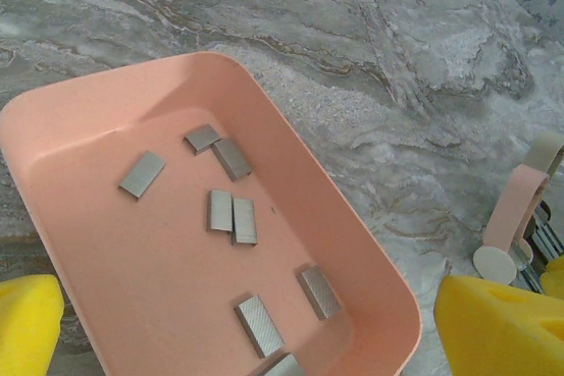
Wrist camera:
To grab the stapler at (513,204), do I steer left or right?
Right
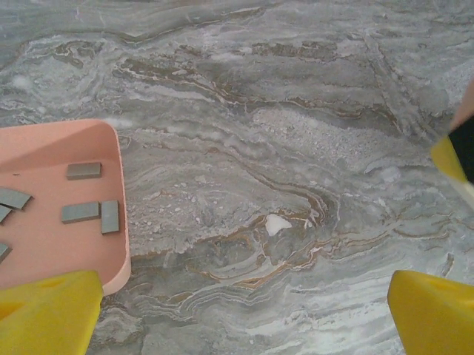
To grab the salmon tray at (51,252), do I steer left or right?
Left
